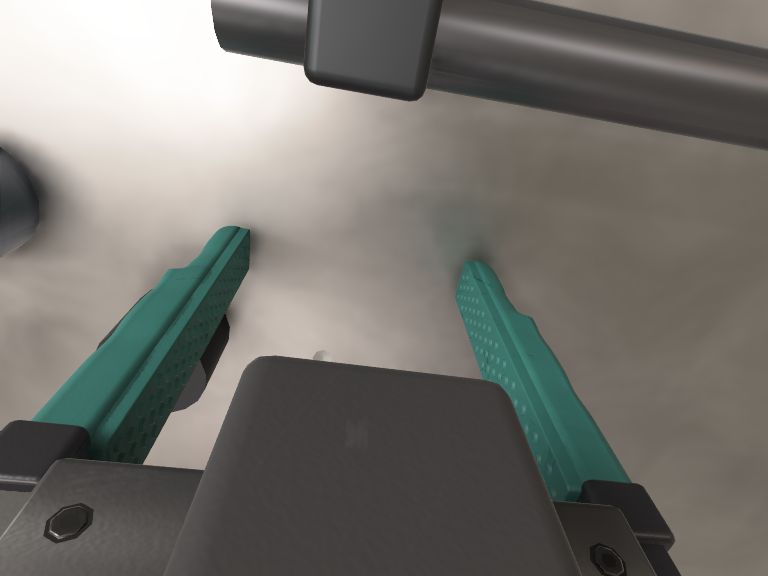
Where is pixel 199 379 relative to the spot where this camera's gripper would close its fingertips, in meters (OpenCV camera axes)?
(-0.055, 0.042, -0.013)

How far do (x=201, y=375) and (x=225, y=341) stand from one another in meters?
0.025

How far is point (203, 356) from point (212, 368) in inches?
0.42

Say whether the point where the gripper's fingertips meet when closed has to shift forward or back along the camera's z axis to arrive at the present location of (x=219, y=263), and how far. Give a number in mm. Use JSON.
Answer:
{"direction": "back", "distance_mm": 35}

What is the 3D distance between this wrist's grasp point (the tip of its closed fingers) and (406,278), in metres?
0.020

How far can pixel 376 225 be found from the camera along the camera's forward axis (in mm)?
161

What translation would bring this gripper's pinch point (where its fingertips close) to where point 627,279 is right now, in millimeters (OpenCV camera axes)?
(108, 6, 7)

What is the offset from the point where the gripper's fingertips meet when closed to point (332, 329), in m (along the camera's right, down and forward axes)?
(-0.011, 0.026, 0.014)

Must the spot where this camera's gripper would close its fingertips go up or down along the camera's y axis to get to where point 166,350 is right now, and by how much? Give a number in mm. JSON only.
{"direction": "down", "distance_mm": 23}

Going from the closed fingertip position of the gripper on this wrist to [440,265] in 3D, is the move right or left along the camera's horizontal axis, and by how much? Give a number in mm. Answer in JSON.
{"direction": "right", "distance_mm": 32}

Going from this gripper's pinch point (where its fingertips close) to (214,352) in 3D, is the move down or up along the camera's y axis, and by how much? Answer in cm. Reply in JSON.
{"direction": "down", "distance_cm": 3.3}

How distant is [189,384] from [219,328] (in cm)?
2.4

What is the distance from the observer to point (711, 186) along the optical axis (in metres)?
0.157

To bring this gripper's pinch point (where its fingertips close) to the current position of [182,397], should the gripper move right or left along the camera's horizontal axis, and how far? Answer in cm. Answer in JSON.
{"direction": "left", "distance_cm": 6.3}

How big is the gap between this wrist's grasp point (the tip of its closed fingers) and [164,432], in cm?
12.9

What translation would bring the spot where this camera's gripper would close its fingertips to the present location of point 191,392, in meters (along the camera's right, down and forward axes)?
(-0.059, 0.047, -0.010)

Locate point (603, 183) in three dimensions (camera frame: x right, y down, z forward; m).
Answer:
(0.078, -0.037, 0.155)

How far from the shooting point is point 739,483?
0.239 m

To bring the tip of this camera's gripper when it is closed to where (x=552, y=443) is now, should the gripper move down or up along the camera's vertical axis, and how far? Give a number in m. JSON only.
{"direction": "down", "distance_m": 0.041}

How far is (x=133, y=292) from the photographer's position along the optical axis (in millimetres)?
171
